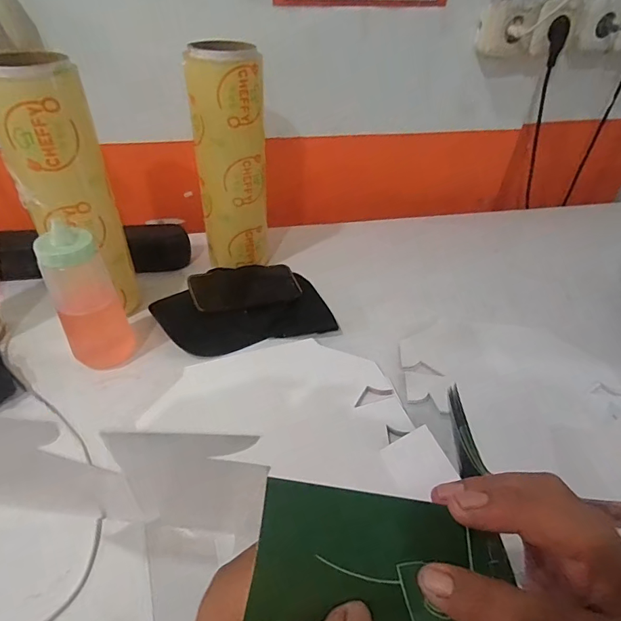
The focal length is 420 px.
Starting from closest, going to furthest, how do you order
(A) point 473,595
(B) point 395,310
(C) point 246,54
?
1. (A) point 473,595
2. (C) point 246,54
3. (B) point 395,310

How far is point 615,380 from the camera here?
21.99 inches

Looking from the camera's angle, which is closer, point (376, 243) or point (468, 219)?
point (376, 243)

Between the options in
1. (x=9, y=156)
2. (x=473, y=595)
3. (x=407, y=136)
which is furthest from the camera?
(x=407, y=136)

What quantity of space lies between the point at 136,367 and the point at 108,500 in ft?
0.583

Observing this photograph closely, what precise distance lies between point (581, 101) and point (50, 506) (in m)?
1.118

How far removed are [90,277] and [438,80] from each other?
706mm

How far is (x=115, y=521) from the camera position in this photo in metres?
0.384

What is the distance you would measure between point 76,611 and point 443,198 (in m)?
0.966

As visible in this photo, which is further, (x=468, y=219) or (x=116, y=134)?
(x=468, y=219)

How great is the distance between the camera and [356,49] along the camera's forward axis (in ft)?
2.472

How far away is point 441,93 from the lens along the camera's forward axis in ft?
2.716

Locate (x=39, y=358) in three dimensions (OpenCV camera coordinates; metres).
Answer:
(-0.349, 0.064, 0.540)

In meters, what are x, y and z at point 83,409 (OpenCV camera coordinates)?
(-0.263, 0.116, 0.484)

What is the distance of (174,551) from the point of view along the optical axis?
0.333 meters

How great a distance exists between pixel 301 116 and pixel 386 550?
2.399ft

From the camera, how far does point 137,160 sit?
750 millimetres

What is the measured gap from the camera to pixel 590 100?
883 mm

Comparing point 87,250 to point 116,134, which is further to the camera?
point 116,134

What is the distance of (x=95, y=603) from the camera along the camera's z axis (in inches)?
13.37

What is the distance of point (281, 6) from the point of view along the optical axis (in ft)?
2.262

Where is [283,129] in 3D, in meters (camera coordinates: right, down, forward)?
(-0.050, -0.336, 0.813)

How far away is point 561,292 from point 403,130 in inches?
17.08
